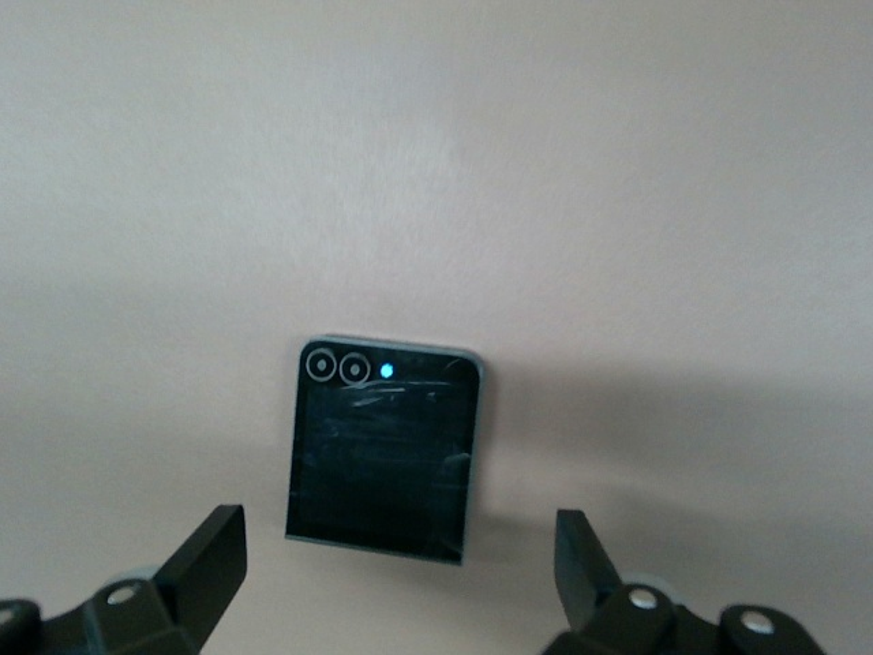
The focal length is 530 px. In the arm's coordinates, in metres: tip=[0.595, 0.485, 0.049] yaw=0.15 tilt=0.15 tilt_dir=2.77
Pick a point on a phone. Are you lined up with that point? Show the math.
Phone: at (385, 449)
Spot straight below the gripper: (427, 474)
Error right in the picture: about -0.017 m
Error up in the picture: about 0.011 m
Picture right, in the arm's axes = (cos(yaw), sin(yaw)) = (cos(0.15), sin(0.15)) = (0.989, 0.149)
Picture up, in the arm's axes = (-sin(yaw), cos(yaw)) = (-0.149, 0.989)
Move = error right * picture right + error up * picture up = -0.017 * (0.989, 0.149) + 0.011 * (-0.149, 0.989) = (-0.018, 0.008) m
Goal = tip + move = (0.595, 0.485) + (-0.018, 0.008) = (0.577, 0.493) m
Distance to move = sqrt((-0.018)^2 + 0.008^2) = 0.01970 m
Lined up (within 0.02 m)? 0.01970 < 0.02, so yes
